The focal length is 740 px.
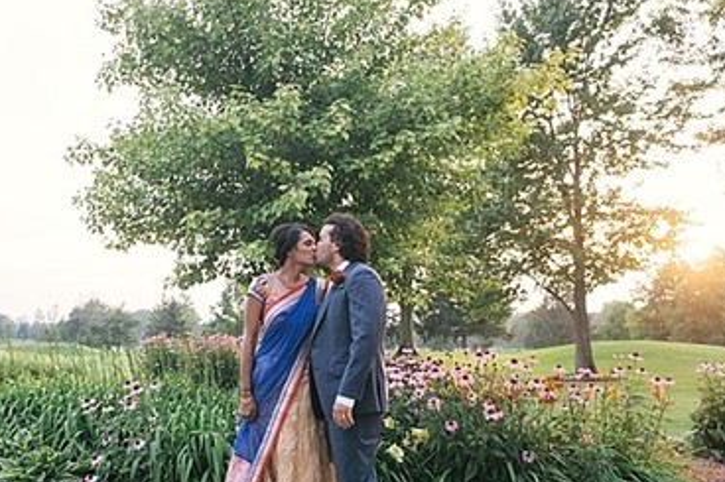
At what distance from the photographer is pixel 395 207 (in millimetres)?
11698

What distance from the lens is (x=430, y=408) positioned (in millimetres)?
5017

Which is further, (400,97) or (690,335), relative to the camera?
(690,335)

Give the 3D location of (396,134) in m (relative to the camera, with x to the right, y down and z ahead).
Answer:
(0.46, -1.45, 10.10)

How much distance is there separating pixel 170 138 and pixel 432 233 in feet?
16.8

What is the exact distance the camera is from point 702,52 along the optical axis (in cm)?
1779

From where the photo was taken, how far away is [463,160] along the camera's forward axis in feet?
40.0

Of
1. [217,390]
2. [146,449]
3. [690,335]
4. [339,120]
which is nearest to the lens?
[146,449]

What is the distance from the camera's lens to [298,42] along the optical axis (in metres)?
11.5

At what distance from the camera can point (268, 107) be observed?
9.90 meters

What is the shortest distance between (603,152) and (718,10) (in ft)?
17.9

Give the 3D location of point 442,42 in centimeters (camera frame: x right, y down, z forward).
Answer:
(142, -358, 1345)

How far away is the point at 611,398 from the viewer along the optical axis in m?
5.84

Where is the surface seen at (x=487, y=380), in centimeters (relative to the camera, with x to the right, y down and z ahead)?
(90, 101, 551)

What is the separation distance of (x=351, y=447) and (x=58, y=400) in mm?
3463

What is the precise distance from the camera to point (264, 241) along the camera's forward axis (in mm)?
10501

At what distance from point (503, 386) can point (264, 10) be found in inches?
312

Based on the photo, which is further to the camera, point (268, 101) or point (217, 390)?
point (268, 101)

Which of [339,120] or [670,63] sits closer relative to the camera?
[339,120]

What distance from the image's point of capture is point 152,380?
6488 mm

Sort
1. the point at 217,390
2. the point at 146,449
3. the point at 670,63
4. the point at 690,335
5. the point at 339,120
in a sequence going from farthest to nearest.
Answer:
the point at 690,335
the point at 670,63
the point at 339,120
the point at 217,390
the point at 146,449

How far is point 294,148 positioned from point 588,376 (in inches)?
234

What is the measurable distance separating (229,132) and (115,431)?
574 cm
